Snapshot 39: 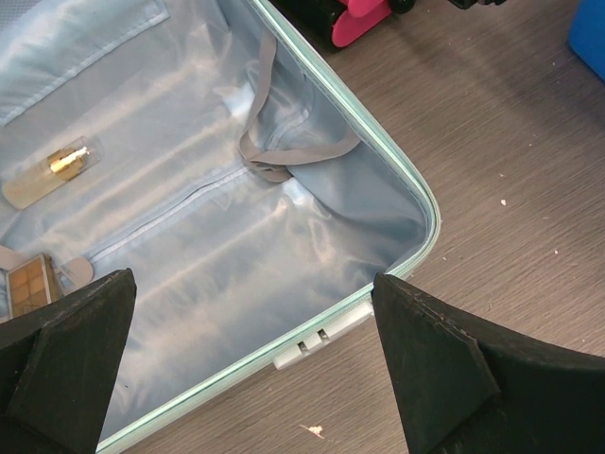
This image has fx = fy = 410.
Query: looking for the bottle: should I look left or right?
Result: left
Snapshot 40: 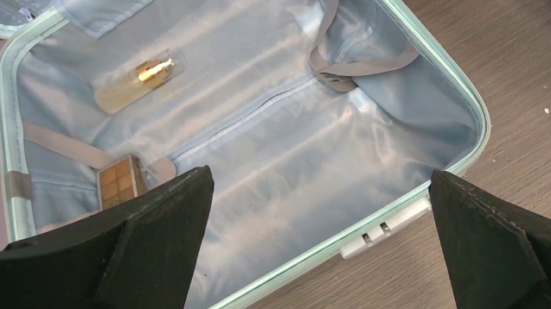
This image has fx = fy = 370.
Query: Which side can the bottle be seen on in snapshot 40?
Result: left
